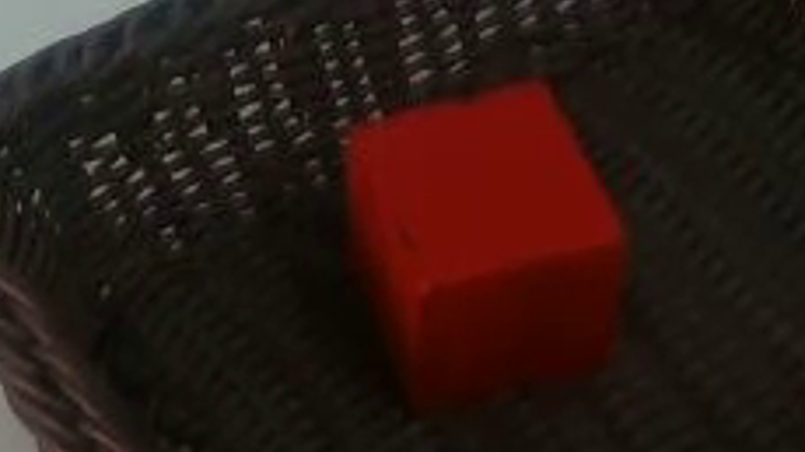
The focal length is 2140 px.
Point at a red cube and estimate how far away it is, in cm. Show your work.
Position in the image: (491, 243)
Endpoints: (453, 102), (525, 380)
Size in the image = √((525 − 453)² + (380 − 102)²) = 287 px
Real size ≈ 6.7 cm
Distance from the camera = focal length × real size / size in the image = 2140 × 6.7 / 287 = 50.0 cm
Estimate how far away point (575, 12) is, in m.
0.570
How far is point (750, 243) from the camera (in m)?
0.534
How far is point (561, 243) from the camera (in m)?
0.469
